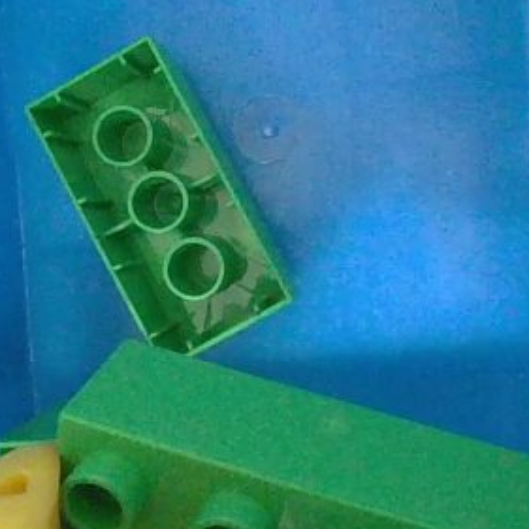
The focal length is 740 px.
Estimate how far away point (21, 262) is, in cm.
17.6
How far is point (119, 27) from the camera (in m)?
0.18
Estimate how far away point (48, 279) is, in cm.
17.7
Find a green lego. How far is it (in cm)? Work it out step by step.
Pixel: (134, 153)
Edge pixels: (92, 70), (230, 333)
Span in the image = √((230 - 92)² + (333 - 70)²) = 297 px
Real span ≈ 6.6 cm
Distance = focal length × real span / span in the image = 740 × 6.6 / 297 = 16.4 cm
